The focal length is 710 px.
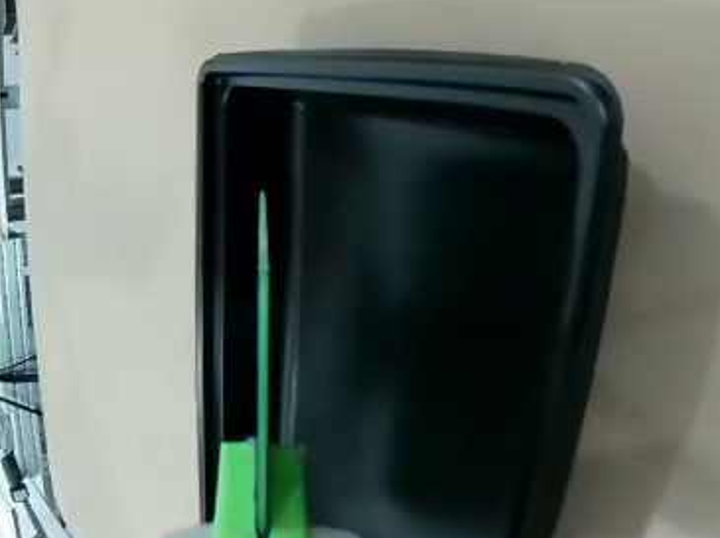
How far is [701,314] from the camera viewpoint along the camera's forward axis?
0.423ft

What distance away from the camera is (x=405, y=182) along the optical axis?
185 mm

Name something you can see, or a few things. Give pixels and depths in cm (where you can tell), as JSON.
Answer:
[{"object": "board", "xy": [261, 316]}, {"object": "tray", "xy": [452, 296], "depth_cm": 17.7}]

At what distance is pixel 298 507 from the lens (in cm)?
12.7

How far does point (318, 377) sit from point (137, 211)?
0.157 m

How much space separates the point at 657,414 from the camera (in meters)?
0.139

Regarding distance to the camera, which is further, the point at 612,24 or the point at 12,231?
the point at 12,231

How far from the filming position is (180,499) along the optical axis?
339 mm

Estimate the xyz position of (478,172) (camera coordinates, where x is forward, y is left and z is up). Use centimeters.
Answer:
(16.5, -2.8, 2.3)

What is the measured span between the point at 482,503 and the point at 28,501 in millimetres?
1630

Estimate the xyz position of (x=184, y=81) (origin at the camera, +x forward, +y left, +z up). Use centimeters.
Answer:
(28.0, 7.1, 7.9)

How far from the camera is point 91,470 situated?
46.5 centimetres

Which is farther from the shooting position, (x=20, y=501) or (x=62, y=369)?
(x=20, y=501)

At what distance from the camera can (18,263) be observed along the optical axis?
4.534 ft

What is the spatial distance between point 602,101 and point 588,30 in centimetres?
4.4

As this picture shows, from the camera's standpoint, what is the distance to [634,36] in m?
0.131

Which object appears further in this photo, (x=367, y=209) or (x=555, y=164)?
(x=367, y=209)

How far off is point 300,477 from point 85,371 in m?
0.347
